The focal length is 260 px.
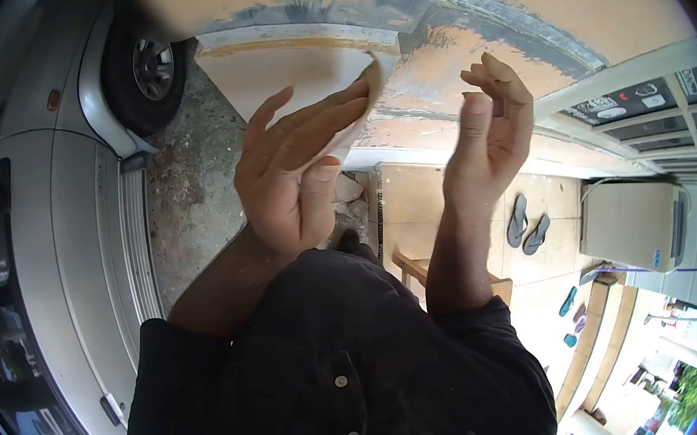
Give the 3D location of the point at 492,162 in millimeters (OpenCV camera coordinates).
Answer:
(115, -44, 184)

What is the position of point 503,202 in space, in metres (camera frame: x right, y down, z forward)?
(0.866, -0.089, 1.291)

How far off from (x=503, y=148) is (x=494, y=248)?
4.305 ft

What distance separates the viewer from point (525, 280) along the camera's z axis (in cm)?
131.4

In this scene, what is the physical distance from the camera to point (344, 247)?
1.40 meters

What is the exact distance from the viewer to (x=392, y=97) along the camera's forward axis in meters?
0.42

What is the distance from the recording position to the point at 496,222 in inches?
49.84

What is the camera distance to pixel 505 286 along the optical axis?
2.447 feet

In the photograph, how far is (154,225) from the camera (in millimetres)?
1272

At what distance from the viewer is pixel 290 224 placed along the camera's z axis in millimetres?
171

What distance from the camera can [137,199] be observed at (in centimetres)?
95.6

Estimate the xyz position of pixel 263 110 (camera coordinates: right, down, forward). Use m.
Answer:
(-0.063, -0.081, 0.180)

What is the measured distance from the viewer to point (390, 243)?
4.003ft
